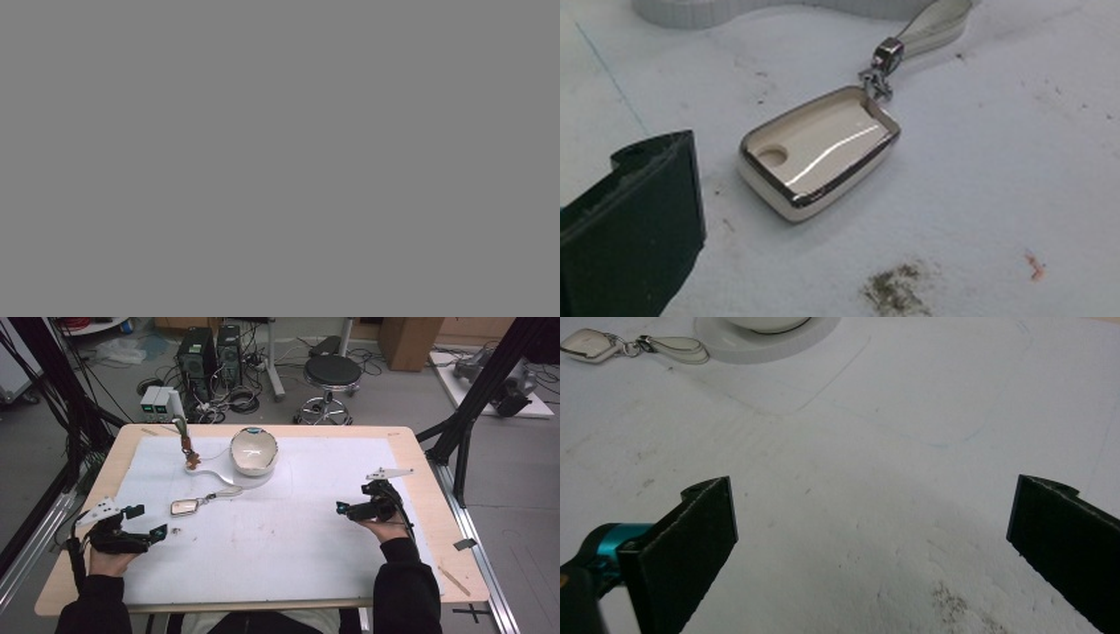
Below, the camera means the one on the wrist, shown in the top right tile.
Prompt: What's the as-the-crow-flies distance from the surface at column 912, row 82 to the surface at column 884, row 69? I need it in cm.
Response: 1.8 cm

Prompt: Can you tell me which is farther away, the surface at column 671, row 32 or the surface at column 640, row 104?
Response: the surface at column 671, row 32

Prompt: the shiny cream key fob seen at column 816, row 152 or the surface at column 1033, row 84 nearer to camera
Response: the shiny cream key fob seen at column 816, row 152

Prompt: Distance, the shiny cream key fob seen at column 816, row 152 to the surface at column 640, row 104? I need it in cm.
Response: 8.6 cm

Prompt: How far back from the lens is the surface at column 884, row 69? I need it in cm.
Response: 24.3 cm

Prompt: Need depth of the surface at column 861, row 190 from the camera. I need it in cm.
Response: 19.8 cm

